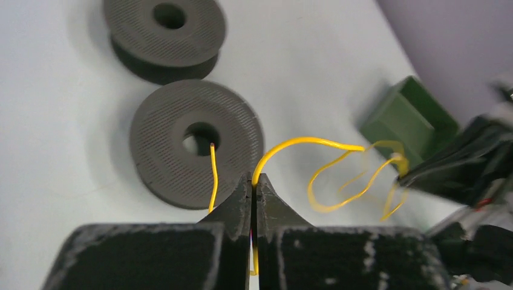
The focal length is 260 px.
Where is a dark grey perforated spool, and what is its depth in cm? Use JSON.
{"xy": [193, 107], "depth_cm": 39.8}
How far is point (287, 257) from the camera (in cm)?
3.3
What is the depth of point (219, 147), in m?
0.393
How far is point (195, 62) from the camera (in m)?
0.424
